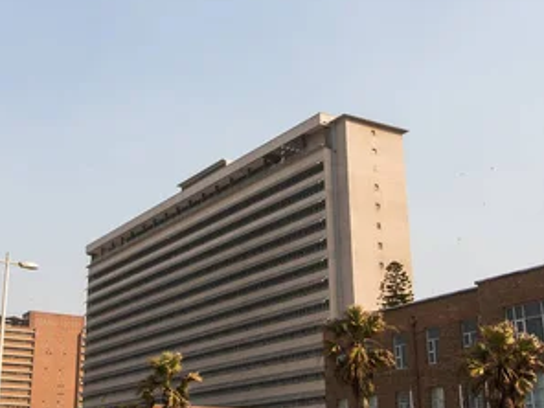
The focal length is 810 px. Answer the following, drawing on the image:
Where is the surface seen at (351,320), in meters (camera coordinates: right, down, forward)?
(3.71, 5.51, 38.49)

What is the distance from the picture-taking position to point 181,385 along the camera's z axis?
53853mm

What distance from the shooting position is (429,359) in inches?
2465

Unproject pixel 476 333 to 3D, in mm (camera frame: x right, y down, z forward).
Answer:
(14401, 9200, 58727)

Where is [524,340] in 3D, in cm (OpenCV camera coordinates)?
(976, 534, 3243)

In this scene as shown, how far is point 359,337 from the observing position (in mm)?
38142

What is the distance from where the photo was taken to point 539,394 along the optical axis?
175ft

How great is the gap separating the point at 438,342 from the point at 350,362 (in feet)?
84.5

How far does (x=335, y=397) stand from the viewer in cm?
7106

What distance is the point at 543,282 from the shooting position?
178 ft

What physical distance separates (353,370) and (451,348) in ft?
80.9

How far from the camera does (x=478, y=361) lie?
32.7m

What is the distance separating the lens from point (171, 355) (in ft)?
180

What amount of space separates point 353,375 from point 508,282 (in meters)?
22.2

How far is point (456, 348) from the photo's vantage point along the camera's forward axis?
198 ft
